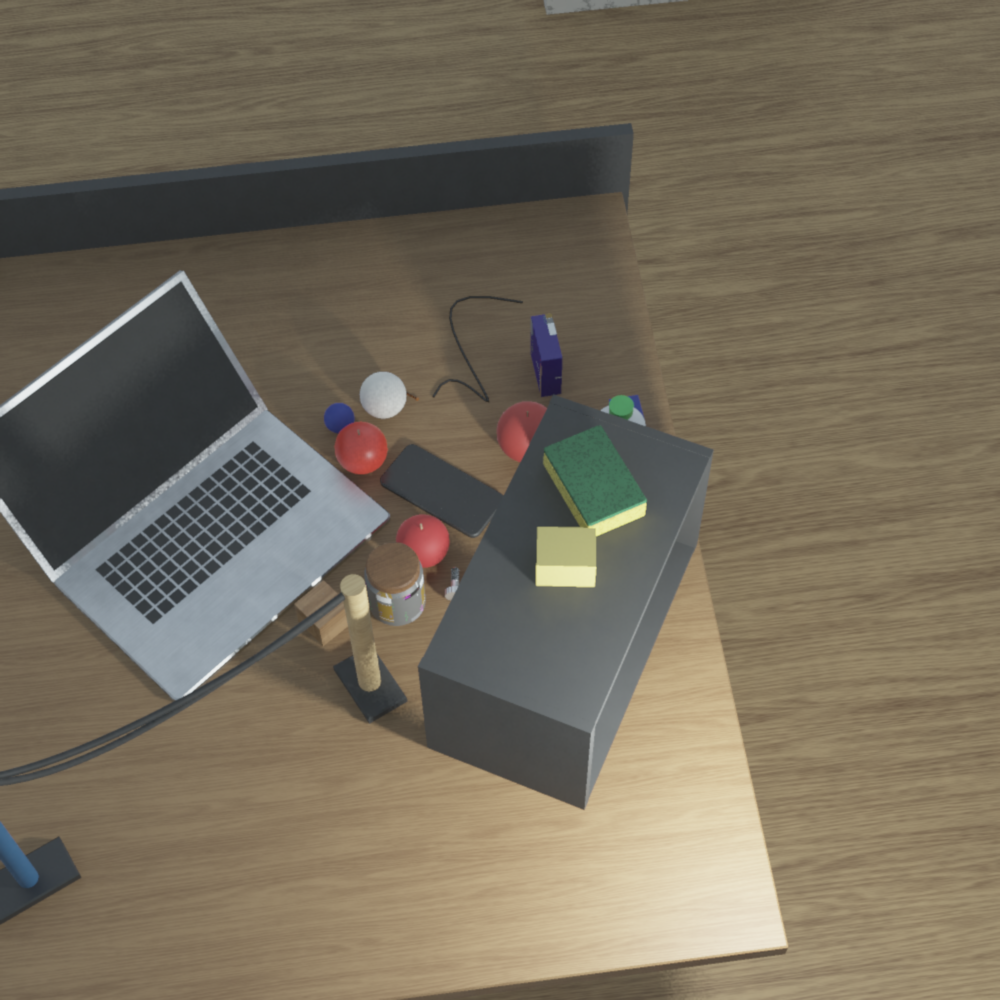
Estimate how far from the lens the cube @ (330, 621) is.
about 2.1 meters

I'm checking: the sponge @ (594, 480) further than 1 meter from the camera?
yes

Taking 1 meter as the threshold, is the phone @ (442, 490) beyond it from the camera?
yes

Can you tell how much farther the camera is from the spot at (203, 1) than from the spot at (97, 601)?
about 1.5 meters

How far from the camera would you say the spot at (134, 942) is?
about 1.9 meters

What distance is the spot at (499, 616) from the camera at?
about 1.9 meters

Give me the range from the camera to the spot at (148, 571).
about 2.1 meters

